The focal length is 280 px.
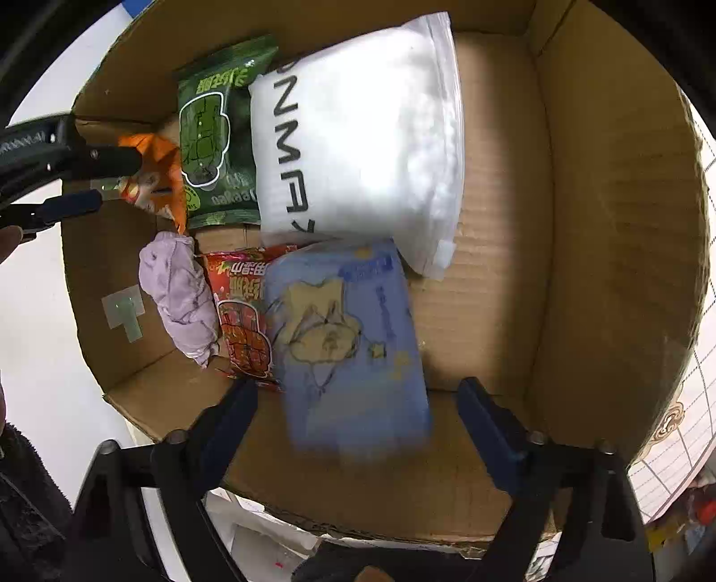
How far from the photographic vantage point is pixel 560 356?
108mm

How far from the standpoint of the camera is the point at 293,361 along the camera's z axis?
0.410ft

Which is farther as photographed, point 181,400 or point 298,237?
point 181,400

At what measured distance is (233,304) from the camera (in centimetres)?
14.8

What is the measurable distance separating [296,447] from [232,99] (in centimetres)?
18.5

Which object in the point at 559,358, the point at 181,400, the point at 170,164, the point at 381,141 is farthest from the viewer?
the point at 181,400

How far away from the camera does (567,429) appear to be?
0.289ft

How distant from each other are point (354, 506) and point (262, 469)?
4.9cm

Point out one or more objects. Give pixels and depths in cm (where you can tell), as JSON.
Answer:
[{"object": "red packet", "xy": [241, 323], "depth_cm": 14.9}, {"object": "white bag", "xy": [358, 148], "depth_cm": 8.5}, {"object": "green packet", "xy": [210, 139], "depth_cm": 11.3}, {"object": "box", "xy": [603, 223]}, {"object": "orange packet", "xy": [156, 178], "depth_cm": 13.4}, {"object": "lilac cloth", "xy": [178, 291], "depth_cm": 15.4}]

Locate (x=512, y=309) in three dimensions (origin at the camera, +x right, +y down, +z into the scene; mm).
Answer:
(87, 3, 135)

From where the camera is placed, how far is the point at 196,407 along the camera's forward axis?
0.153 meters

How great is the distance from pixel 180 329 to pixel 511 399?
0.723 feet

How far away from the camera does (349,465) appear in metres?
0.114

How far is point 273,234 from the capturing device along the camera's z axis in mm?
120

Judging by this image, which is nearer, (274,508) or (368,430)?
(274,508)

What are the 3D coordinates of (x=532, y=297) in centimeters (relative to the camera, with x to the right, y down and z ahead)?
(9.8, -0.3, 13.0)

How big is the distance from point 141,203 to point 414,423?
213mm

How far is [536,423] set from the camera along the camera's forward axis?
120 mm
